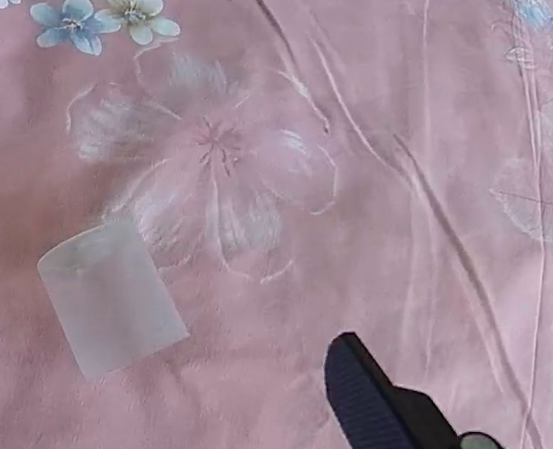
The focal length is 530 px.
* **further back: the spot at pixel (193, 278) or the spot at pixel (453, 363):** the spot at pixel (453, 363)
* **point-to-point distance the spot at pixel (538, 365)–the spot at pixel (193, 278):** 26.8 cm
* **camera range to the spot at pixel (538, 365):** 34.4 cm
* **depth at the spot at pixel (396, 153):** 34.5 cm
